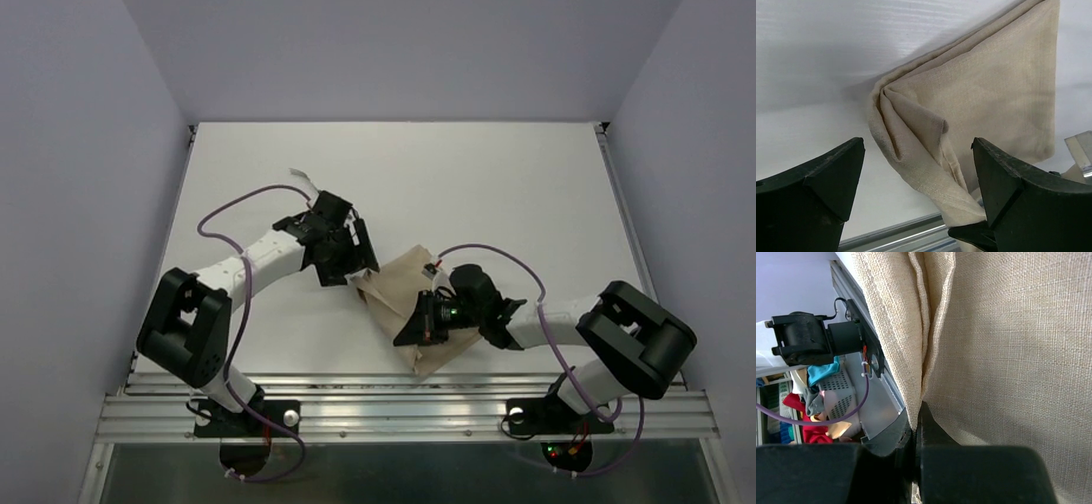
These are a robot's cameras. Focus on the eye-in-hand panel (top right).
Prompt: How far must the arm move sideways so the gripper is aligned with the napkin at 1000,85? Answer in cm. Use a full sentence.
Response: The TCP must translate sideways to align with the napkin at 1000,85, by 8.4cm to the right.

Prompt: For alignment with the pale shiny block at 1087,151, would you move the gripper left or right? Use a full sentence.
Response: To line up with the pale shiny block at 1087,151, the gripper must shift right.

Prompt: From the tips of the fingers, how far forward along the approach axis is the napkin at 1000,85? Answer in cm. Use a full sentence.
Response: The forward distance from the fingertips along the gripper's pointing direction to the napkin at 1000,85 is 9.4cm.

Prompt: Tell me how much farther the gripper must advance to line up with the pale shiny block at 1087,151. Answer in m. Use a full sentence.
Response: Along the gripper's pointing direction, the pale shiny block at 1087,151 lies ahead of the fingertips by 0.010m.

